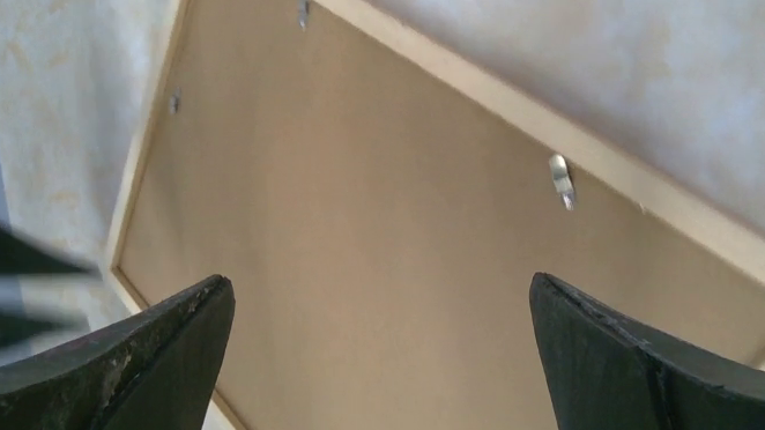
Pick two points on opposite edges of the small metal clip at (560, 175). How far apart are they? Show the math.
Actual size ~ 2.8 cm
Opposite edges: (554, 155), (571, 209)
Size in the image = sqrt((571 - 554)**2 + (209 - 155)**2) = 57 px
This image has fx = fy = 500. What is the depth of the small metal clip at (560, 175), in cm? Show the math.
Depth = focal length * actual size / size in the image = 500 * 2.8 / 57 = 24.6 cm
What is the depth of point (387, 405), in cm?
32.4
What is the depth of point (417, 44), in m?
0.281
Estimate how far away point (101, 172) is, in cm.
49.3
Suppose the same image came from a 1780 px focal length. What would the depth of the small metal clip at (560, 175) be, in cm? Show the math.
Depth = focal length * actual size / size in the image = 1780 * 2.8 / 57 = 87.4 cm
